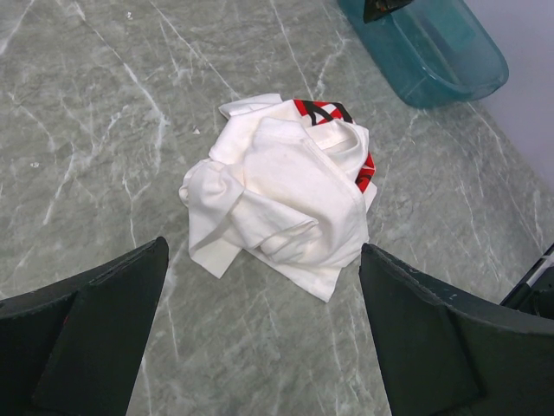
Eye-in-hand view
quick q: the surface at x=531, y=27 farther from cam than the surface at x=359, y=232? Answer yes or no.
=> yes
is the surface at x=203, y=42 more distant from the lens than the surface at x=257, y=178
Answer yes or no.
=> yes
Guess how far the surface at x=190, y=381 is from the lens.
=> approximately 32.0 cm
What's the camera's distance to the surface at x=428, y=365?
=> approximately 8.3 cm
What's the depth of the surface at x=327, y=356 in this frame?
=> approximately 37.7 cm
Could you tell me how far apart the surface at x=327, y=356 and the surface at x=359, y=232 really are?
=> approximately 14.3 cm
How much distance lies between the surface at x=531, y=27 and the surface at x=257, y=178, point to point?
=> approximately 63.9 cm
